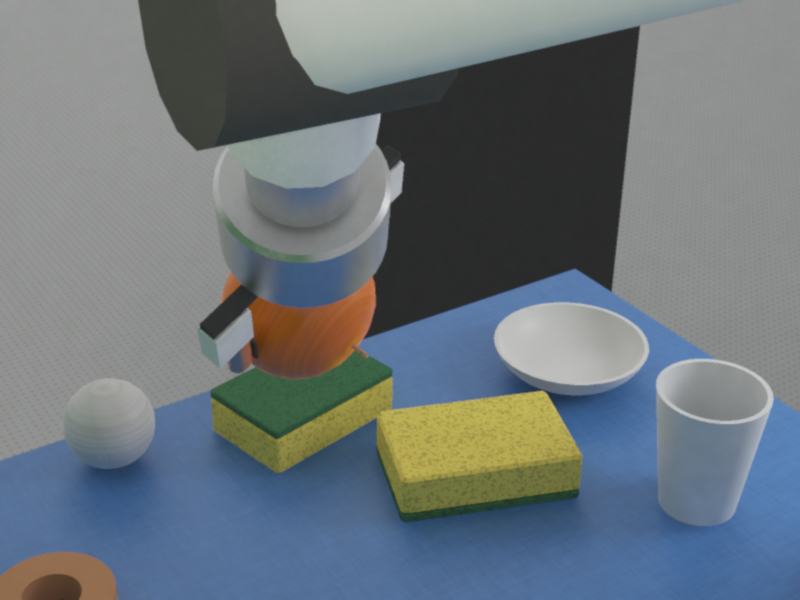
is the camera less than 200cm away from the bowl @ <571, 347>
Yes.

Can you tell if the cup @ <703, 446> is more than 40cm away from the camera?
Yes.

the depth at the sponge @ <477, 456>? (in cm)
About 80.5cm.

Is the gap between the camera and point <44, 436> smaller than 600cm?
Yes.

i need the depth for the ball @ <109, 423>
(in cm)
About 81.0cm.

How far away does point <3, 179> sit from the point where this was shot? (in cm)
About 339.7cm.

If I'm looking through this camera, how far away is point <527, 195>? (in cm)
About 239.4cm.

